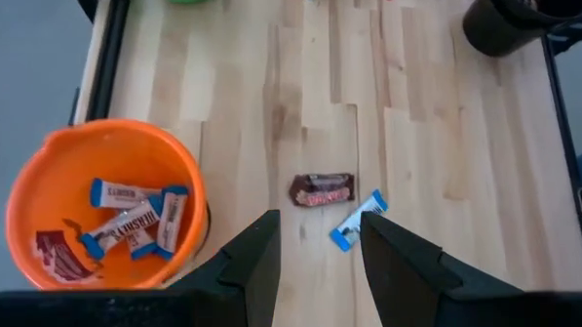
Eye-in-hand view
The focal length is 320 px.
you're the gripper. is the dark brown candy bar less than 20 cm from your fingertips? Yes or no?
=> No.
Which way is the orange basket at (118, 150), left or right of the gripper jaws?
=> Left.
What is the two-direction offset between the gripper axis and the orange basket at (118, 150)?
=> Left by 20.0 cm, down by 4.2 cm.
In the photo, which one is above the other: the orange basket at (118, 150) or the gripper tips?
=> The orange basket at (118, 150).
